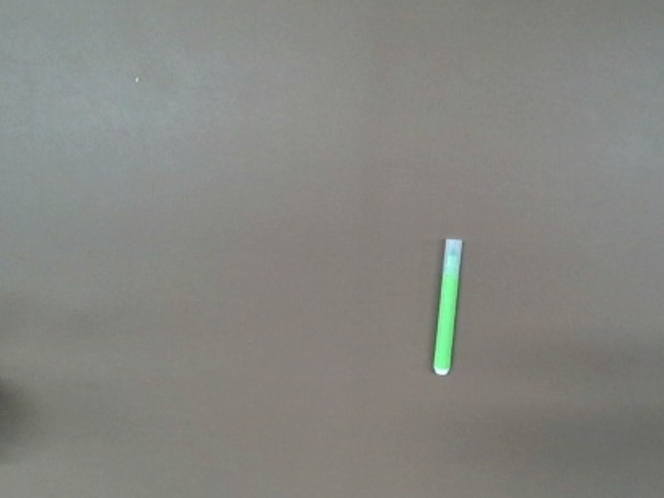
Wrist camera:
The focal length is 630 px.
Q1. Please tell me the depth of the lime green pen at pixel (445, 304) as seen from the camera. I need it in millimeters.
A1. 585 mm

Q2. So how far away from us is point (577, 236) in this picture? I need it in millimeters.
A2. 576 mm

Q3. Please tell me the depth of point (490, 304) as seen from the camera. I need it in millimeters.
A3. 589 mm

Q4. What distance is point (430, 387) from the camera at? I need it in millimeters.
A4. 602 mm

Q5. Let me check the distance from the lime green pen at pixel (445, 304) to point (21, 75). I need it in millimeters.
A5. 444 mm

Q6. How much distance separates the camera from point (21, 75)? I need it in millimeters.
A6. 601 mm

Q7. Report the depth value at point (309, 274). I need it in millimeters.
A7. 600 mm

